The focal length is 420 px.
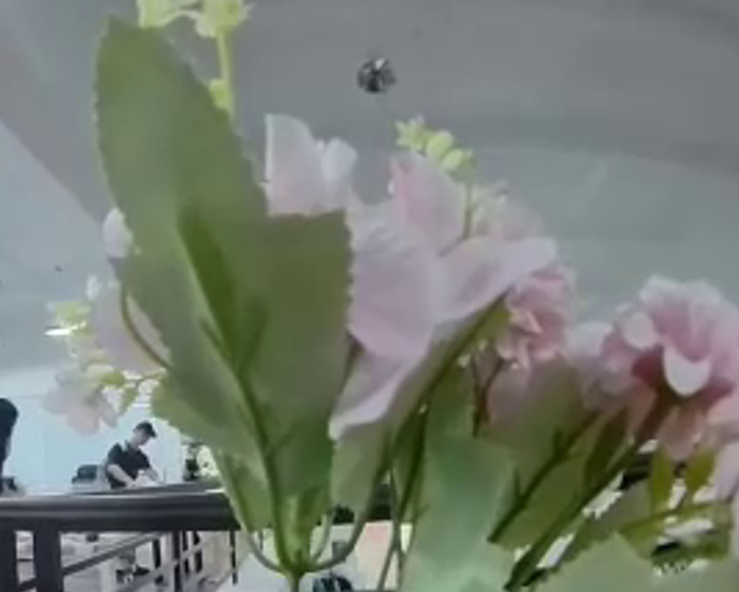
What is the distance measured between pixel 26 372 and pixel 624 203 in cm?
740.8

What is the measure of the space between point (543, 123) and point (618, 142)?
0.824 metres

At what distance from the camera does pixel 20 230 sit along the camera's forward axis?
3191 millimetres

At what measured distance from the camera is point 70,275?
159.99 inches

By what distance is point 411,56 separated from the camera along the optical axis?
2.641 metres

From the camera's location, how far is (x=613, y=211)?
450.7 cm

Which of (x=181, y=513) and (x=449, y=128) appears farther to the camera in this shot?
(x=449, y=128)

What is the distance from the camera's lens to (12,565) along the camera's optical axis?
62.0 cm

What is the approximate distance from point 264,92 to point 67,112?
1767 millimetres

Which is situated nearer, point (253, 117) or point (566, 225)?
point (253, 117)

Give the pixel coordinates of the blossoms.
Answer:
(524, 330)

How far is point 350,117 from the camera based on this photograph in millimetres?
3035

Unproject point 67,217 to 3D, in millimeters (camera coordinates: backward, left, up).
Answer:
(-3267, 2661, 846)

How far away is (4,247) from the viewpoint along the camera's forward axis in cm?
329.5

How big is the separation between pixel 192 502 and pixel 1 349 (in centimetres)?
587.6

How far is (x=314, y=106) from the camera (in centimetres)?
288.5

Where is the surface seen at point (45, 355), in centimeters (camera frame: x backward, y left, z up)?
(-446.1, 419.7, -59.1)

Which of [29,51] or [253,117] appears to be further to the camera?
[253,117]
